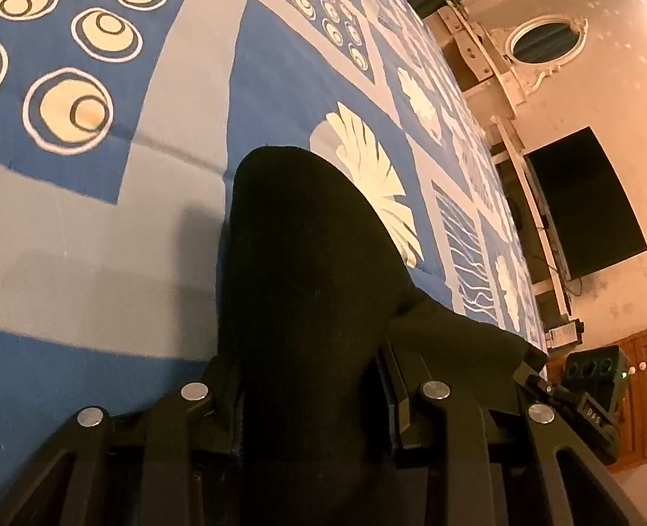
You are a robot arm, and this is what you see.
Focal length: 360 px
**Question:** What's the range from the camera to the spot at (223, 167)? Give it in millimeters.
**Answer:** 140 millimeters

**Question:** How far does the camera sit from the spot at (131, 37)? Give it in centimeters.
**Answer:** 11.6 centimeters

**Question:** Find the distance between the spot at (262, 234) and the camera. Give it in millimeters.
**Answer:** 113 millimeters

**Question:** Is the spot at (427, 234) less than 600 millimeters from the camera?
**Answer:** yep

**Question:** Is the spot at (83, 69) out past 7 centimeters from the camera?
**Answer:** yep

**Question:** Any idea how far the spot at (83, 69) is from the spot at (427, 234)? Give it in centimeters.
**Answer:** 28.3 centimeters

